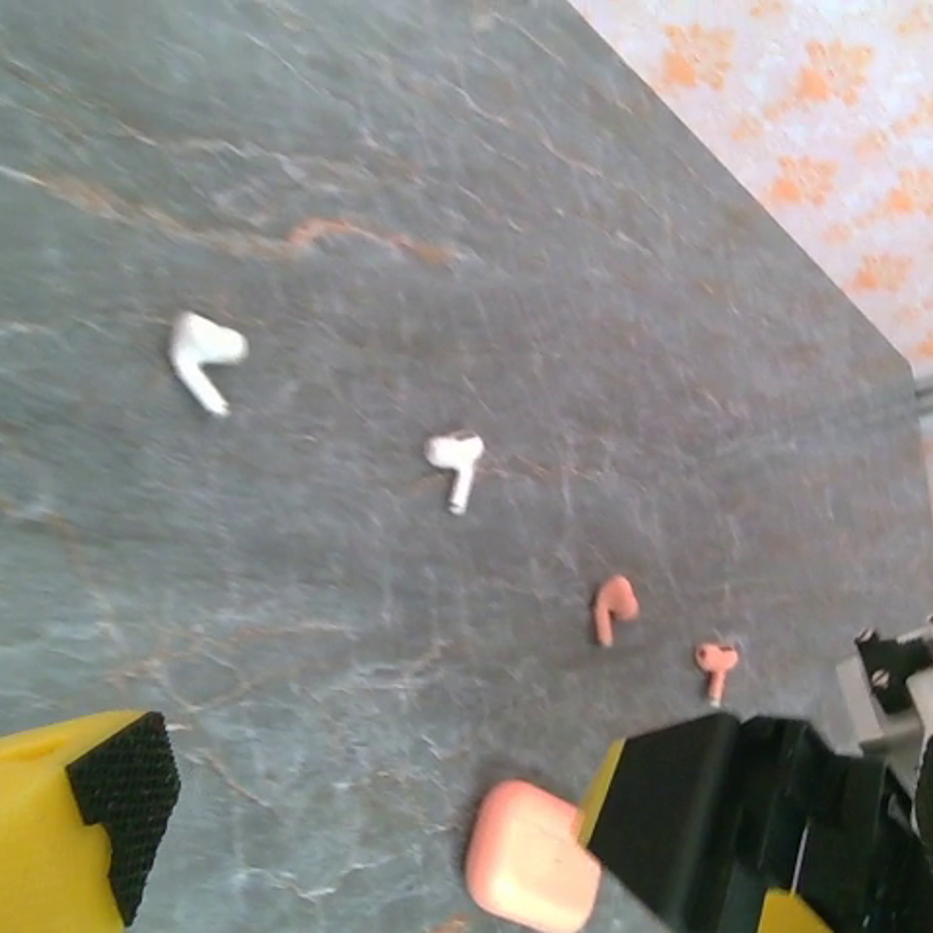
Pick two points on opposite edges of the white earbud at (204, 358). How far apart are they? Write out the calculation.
True size ≈ 2.4 cm
Edge pixels: (193, 394), (215, 324)
Apparent size = √((215 - 193)² + (394 - 324)²) = 73 px
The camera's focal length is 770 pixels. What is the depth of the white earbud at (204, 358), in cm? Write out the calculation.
Distance = focal length · true size / apparent size = 770 · 2.4 / 73 = 25.3 cm
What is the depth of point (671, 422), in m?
0.446
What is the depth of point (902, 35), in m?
0.489
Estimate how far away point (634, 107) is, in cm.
51.1
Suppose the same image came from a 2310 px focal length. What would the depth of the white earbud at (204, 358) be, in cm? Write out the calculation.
Distance = focal length · true size / apparent size = 2310 · 2.4 / 73 = 75.9 cm
